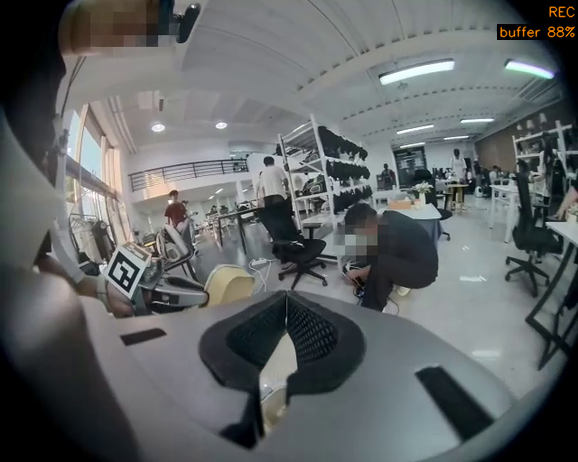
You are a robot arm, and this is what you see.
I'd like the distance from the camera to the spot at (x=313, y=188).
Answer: 1.81 m.
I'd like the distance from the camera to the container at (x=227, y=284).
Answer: 0.24 m.
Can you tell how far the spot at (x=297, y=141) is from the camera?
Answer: 1.83 m.
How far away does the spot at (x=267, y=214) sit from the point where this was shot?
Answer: 1.64 m.
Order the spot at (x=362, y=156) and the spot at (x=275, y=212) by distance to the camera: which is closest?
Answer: The spot at (x=275, y=212).
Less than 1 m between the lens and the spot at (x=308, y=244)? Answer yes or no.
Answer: No.
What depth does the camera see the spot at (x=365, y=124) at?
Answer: 3.27 m.
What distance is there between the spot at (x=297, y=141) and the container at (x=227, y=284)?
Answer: 2.11 m.
